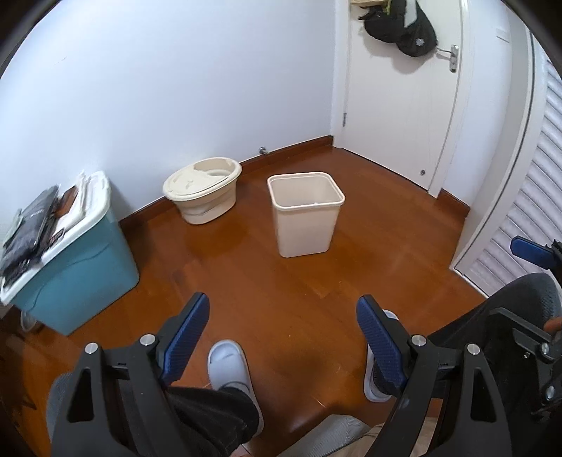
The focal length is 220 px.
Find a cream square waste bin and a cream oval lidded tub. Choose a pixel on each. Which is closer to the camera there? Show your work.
Cream square waste bin: pixel (304, 212), depth ≈ 71.3 cm
Cream oval lidded tub: pixel (203, 194), depth ≈ 85.7 cm
Comparison: 71.3 < 85.7
Closer to the camera: cream square waste bin
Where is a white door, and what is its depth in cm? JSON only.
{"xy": [403, 105], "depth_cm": 109.7}
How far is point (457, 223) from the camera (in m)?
1.073
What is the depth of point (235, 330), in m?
0.657
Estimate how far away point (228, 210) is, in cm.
109.0
